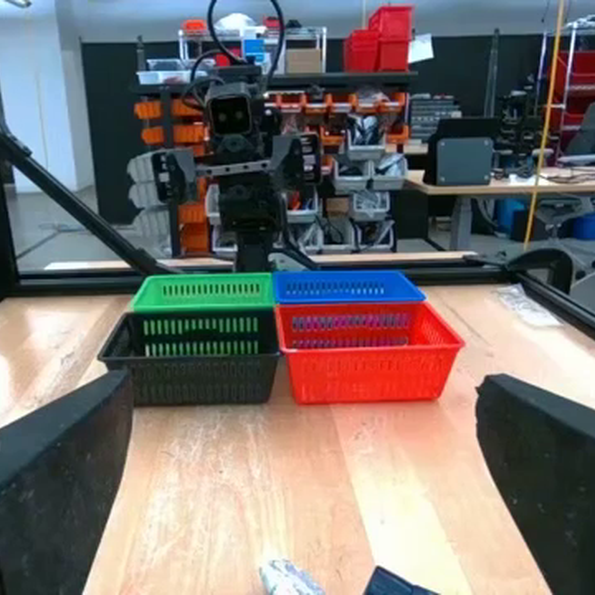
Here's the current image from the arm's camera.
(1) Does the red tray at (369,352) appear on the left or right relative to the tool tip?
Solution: Right, I think.
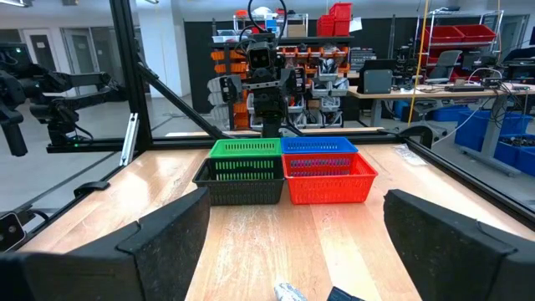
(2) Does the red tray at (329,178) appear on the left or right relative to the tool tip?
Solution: Right, I think.
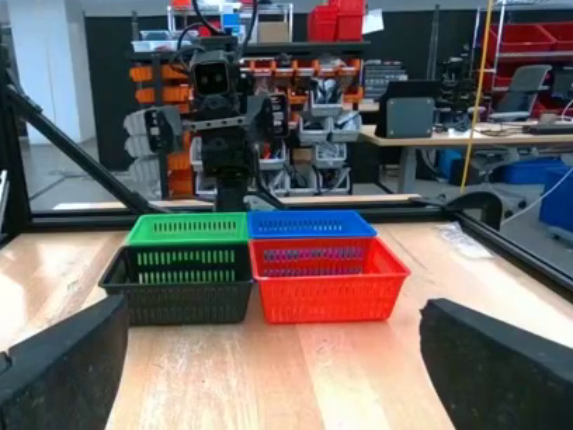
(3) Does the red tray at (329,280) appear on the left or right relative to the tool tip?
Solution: Right, I think.
